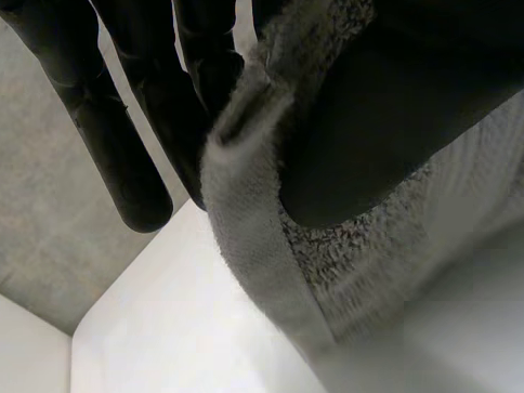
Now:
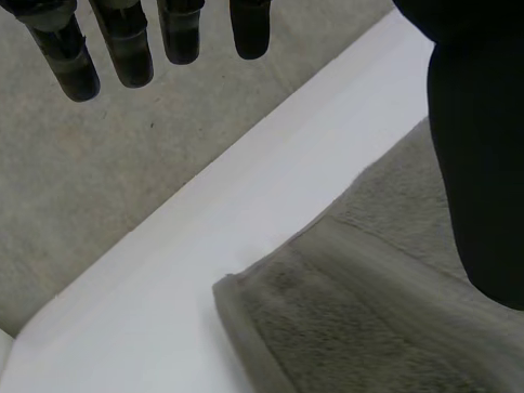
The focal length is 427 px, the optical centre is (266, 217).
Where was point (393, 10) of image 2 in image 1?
hidden
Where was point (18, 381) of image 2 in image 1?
[89, 365]
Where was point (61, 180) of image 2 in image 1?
[93, 199]
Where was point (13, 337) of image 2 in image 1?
[70, 335]
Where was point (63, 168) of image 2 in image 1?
[94, 189]
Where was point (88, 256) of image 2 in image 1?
[122, 260]
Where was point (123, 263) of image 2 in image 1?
[157, 262]
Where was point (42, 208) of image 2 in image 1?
[81, 224]
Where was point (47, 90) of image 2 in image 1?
[74, 125]
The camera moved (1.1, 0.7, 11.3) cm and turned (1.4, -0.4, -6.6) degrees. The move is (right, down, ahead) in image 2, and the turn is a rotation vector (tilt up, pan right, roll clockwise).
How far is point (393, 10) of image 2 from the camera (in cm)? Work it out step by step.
In image 1: hidden, so can't triangulate
Depth by eye ≈ 71.4 cm
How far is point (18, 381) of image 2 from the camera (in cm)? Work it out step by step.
In image 1: (89, 365)
Lens distortion: small
With the camera's turn undone = (89, 365) rotated by (-1.4, 0.4, 6.6) degrees = (75, 355)
Parallax in x = 75 - 18 = 57 px
Pixels from centre = 75 - 266 = -191 px
Depth = (focal length * move right - pixels from centre * move ahead) / parallax = (427 * 1.1 - (-191) * 11.3) / 57 = (469.7 - (-2158.3)) / 57 = 2628 / 57 = 46.1 cm
